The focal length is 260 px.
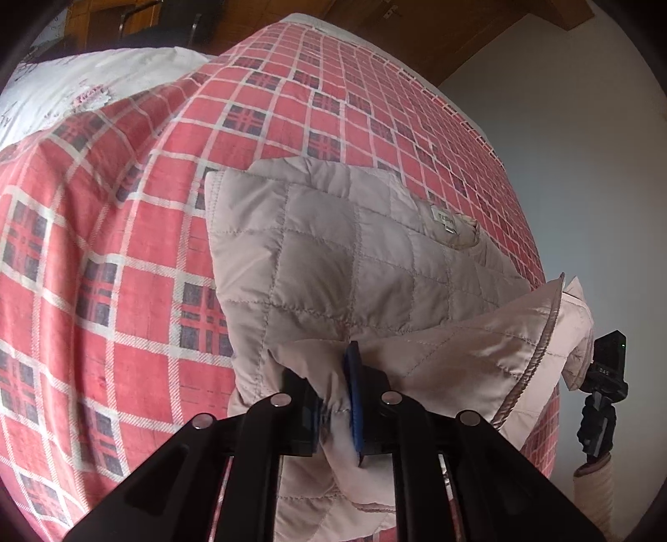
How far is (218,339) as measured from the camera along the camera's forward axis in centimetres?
14.7

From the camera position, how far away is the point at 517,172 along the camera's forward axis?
113.9 cm

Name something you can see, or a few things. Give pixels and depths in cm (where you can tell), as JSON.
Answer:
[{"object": "beige quilted jacket", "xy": [334, 267], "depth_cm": 15.7}, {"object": "red checked cover", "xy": [125, 259], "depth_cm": 12.7}, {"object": "white printed sheet", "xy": [84, 84]}]

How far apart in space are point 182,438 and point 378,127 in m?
0.40

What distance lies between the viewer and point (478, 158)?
594 millimetres

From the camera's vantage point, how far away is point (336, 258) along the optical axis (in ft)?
0.53

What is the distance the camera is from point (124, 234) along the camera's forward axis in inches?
5.13

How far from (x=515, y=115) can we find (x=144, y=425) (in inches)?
81.34

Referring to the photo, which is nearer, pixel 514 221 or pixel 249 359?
pixel 249 359

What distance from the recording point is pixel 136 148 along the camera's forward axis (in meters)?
0.16

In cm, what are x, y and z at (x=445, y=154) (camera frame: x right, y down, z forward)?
(22.7, -25.7, 43.5)

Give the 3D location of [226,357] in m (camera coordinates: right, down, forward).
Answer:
(-0.067, 0.047, 0.146)

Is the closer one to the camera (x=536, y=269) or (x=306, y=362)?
(x=306, y=362)

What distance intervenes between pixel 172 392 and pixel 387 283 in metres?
0.16

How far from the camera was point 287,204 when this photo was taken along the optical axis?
0.16 meters

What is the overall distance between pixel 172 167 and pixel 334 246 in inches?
5.75

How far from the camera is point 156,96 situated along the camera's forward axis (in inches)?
6.97

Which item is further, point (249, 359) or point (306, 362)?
point (249, 359)
